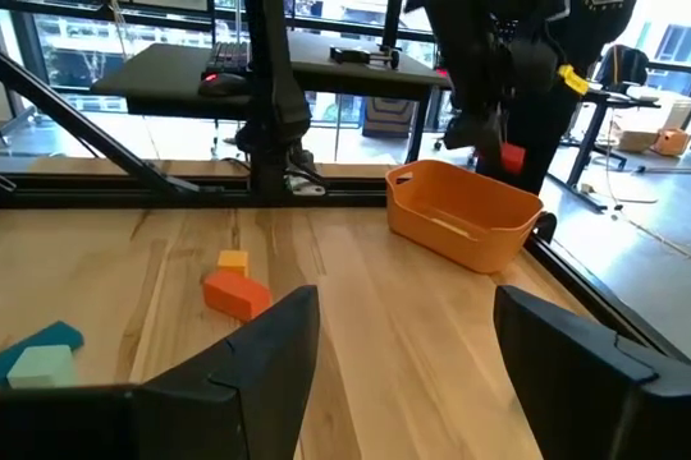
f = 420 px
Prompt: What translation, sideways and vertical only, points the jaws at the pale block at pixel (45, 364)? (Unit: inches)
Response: left 10.0, down 5.7

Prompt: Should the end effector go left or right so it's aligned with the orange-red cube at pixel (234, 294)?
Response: left

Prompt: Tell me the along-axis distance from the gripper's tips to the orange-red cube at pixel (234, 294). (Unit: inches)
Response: 10.3

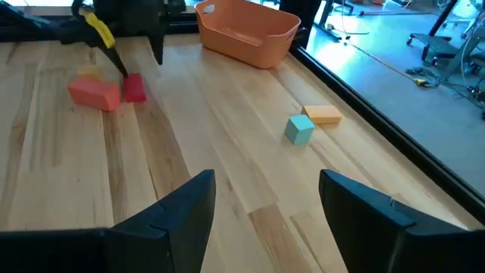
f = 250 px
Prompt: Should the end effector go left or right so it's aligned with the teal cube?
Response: right

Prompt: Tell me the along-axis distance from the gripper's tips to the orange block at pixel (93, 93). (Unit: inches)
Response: 9.6

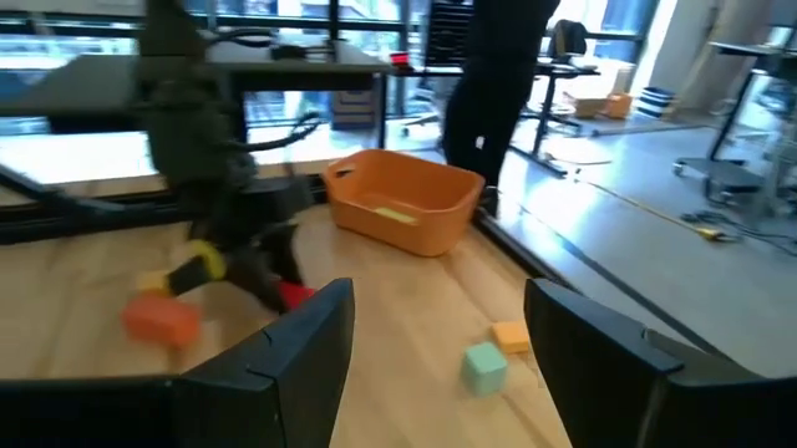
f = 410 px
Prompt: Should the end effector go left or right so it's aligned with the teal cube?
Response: right

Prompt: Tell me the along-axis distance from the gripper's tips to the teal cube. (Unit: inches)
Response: 7.5

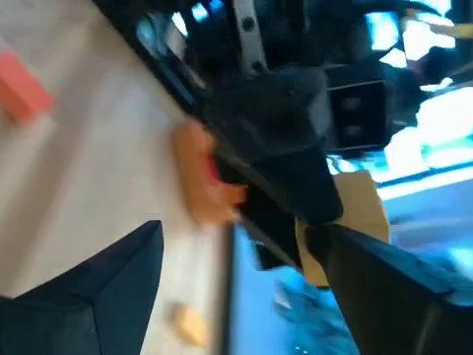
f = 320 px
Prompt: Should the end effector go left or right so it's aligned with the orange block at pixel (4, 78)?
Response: left

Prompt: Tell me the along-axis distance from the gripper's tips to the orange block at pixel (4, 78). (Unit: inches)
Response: 7.7

